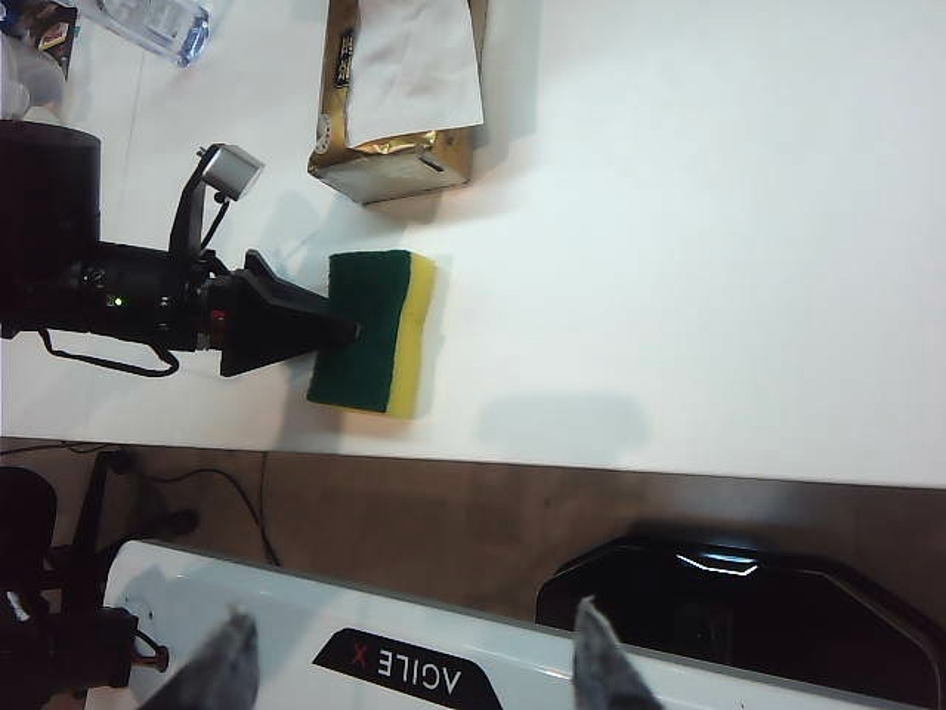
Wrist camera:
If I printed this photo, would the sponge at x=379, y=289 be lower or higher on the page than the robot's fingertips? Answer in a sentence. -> The sponge at x=379, y=289 is higher in the photo.
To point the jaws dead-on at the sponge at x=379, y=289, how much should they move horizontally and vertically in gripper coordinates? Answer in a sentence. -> The gripper should go 6.2 cm to the left and 10.5 cm down.
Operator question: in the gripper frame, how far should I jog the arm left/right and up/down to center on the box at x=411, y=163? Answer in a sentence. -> Move the gripper 4.1 cm to the left and 3.5 cm down.
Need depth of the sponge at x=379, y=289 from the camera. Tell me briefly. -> Its depth is about 42.4 cm.
